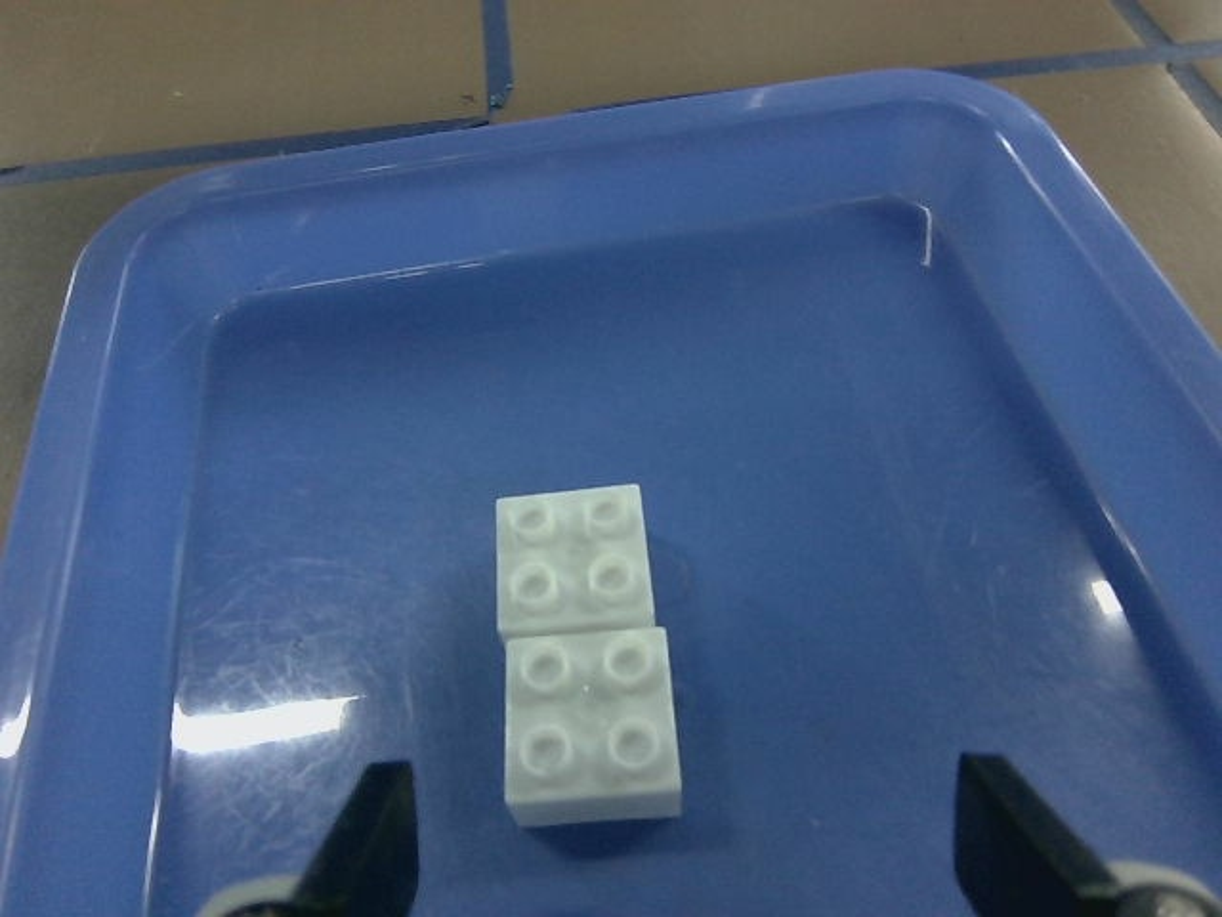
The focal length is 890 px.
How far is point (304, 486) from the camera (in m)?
0.225
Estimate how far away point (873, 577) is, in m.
0.203
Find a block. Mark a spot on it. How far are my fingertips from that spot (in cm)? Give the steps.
Where the fingertips would meet: pixel (680, 778), depth ≈ 16.0 cm
Block: pixel (592, 744), depth ≈ 16.5 cm
Ahead = object depth − fingertip depth = 16.5 − 16.0 = 0.5 cm
Right of the fingertips ≈ -1.6 cm
Down from the fingertips ≈ -0.5 cm
Total distance = √(ahead² + right² + down²) = √(0.5² + (-1.6)² + (-0.5)²) = 1.7 cm
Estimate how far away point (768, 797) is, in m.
0.177
